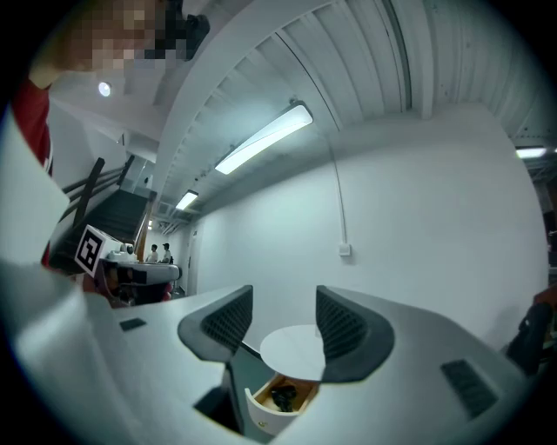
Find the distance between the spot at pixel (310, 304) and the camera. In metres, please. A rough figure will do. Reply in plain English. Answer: Looking through the camera, the spot at pixel (310, 304) is about 1.0 metres away.
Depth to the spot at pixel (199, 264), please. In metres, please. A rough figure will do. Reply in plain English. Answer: From where the picture was taken, the spot at pixel (199, 264) is about 2.6 metres away.
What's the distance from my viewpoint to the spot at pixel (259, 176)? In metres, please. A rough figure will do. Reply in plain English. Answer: The depth of the spot at pixel (259, 176) is 1.9 metres.
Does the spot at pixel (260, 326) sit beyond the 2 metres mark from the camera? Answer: No
